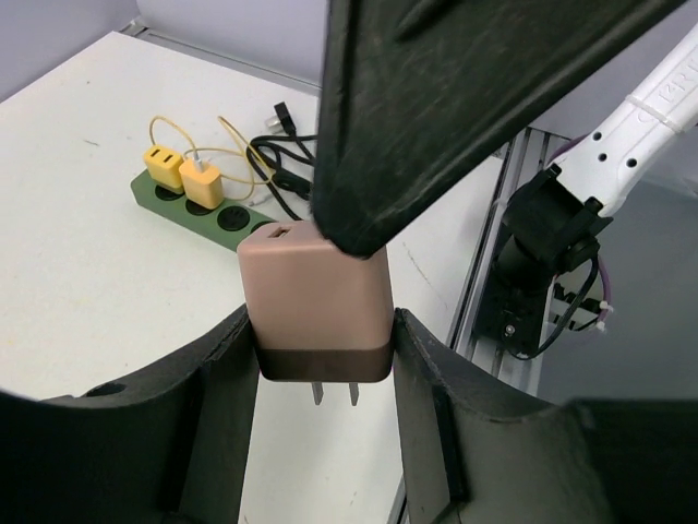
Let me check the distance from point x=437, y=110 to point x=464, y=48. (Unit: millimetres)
10
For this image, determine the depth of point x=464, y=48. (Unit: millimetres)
66
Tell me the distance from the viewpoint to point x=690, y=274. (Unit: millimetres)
533
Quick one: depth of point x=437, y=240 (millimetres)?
536
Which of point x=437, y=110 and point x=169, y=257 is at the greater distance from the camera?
point x=169, y=257
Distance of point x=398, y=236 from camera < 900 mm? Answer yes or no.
Yes
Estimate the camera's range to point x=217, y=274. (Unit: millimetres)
481
